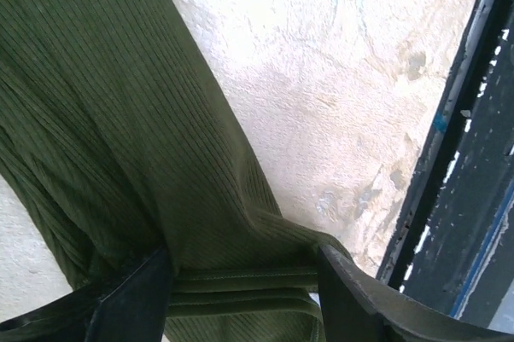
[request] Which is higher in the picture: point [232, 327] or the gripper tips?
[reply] the gripper tips
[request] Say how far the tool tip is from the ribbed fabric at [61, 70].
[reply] 89 millimeters
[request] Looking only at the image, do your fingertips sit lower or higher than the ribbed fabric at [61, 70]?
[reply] lower
